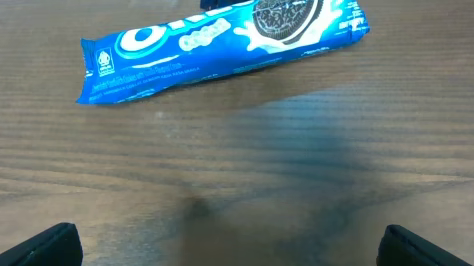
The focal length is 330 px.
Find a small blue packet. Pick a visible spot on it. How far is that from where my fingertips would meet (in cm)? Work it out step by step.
Where the fingertips would meet: at (222, 241), depth ≈ 9.5 cm
Small blue packet: at (249, 35), depth ≈ 19.3 cm
Ahead = object depth − fingertip depth = 19.3 − 9.5 = 9.8 cm
Right of the fingertips ≈ 1.5 cm
Down from the fingertips ≈ -8.8 cm
Total distance = √(ahead² + right² + down²) = √(9.8² + 1.5² + (-8.8)²) = 13.3 cm
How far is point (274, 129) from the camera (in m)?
0.204
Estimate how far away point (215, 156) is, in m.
0.198
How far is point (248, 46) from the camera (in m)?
0.194
